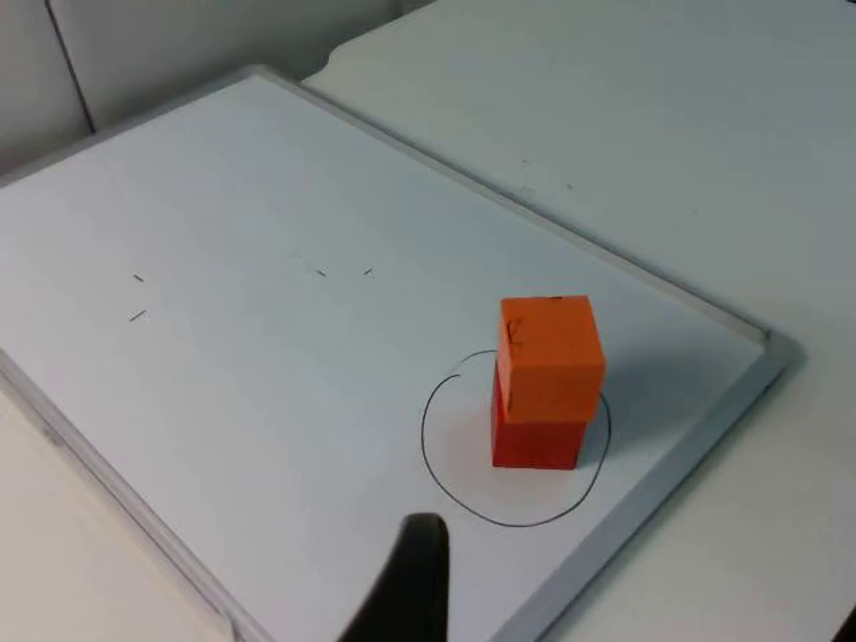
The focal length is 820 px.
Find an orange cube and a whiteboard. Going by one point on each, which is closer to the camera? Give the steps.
Orange cube: at (551, 364), depth ≈ 42.3 cm
Whiteboard: at (248, 281), depth ≈ 62.2 cm
Compare the depths: 42.3 < 62.2
Closer: orange cube
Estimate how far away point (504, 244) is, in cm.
64.9
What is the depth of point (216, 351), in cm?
57.3
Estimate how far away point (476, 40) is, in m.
0.914
